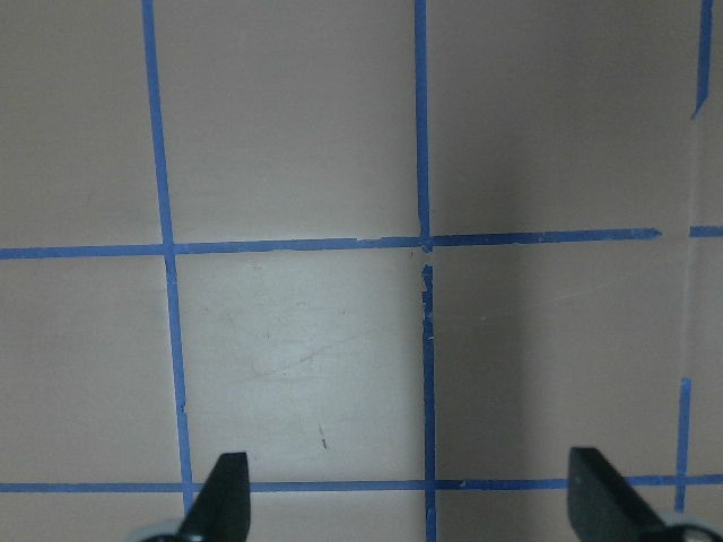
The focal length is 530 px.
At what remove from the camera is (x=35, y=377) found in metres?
0.52

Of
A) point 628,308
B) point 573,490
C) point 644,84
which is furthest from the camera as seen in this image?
point 628,308

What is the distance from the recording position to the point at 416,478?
52.6cm

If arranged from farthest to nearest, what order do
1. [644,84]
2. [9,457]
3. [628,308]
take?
[9,457] > [628,308] > [644,84]

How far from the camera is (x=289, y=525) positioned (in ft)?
1.76

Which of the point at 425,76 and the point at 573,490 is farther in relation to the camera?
the point at 425,76

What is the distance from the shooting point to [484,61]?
1.495ft

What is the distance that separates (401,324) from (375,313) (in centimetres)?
2.7

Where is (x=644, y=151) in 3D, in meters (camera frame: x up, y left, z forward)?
(0.105, -0.241, 0.465)

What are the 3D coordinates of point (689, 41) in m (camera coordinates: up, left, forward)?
(0.195, -0.271, 0.447)

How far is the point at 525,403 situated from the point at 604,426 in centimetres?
8.1

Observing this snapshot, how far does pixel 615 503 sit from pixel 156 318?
46.6 cm

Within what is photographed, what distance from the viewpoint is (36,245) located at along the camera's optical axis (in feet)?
1.63

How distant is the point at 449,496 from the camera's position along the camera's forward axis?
52.9cm

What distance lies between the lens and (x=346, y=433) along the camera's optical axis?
20.49 inches

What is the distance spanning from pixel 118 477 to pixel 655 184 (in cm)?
58.9

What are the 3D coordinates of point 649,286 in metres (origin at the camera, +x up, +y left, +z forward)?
(-0.015, -0.257, 0.486)

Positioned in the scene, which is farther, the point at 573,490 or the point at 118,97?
the point at 118,97

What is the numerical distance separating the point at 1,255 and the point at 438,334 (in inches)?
16.56

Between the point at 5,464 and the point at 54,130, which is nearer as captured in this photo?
the point at 54,130

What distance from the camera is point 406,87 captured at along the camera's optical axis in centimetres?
46.2

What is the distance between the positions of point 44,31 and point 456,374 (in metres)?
0.48

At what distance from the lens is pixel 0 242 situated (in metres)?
0.50
